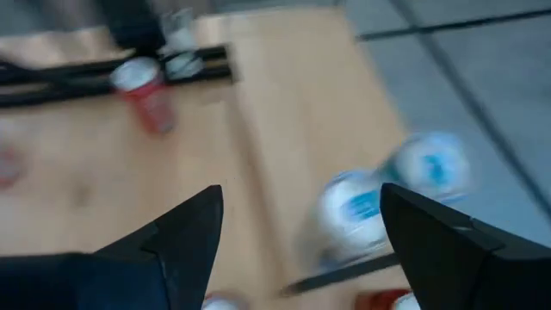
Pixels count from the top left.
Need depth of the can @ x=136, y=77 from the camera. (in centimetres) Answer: Close to 40.6 centimetres.
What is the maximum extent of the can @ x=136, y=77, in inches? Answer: Maybe 5.0 inches.
